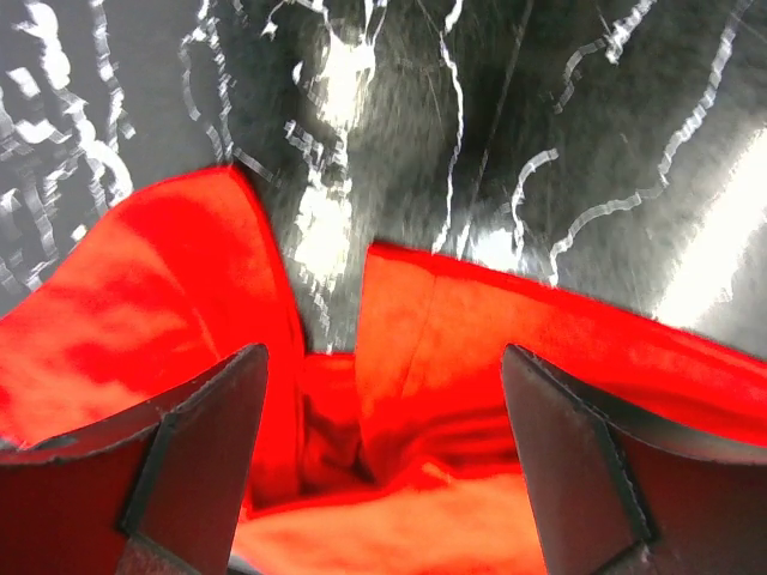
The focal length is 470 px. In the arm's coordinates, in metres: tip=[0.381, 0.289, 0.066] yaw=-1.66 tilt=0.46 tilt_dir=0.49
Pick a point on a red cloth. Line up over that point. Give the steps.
Red cloth: at (387, 470)
Going straight down, the gripper lands at: (415, 283)
Offset right in the picture ≈ -0.007 m
Offset up in the picture ≈ -0.089 m
Picture right, in the arm's axes = (cos(yaw), sin(yaw)) = (cos(-1.66), sin(-1.66)) = (-0.089, -0.996)
Picture up, in the arm's axes = (-sin(yaw), cos(yaw)) = (0.996, -0.089)
Move = offset right × picture right + offset up × picture up = -0.007 × (-0.089, -0.996) + (-0.089) × (0.996, -0.089) = (-0.088, 0.015) m
Goal = tip + move = (0.381, 0.289) + (-0.088, 0.015) = (0.293, 0.304) m
Distance to move = √((-0.088)² + 0.015²) = 0.089 m
Lined up already (within 0.02 m)? 0.089 ≥ 0.02, so no
